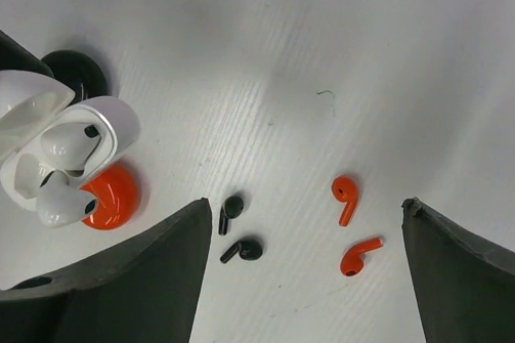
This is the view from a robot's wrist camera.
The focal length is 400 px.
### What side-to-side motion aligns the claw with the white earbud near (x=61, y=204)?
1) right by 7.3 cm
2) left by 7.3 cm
2)

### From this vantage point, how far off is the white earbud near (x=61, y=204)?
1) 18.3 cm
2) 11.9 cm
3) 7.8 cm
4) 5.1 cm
2)

